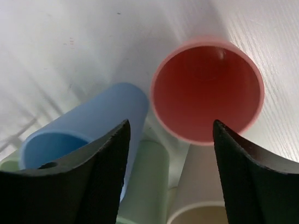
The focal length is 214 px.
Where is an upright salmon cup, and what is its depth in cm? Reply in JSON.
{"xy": [207, 90], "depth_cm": 23.0}
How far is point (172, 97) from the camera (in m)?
0.186
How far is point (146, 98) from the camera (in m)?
0.272
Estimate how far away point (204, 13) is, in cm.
22.4
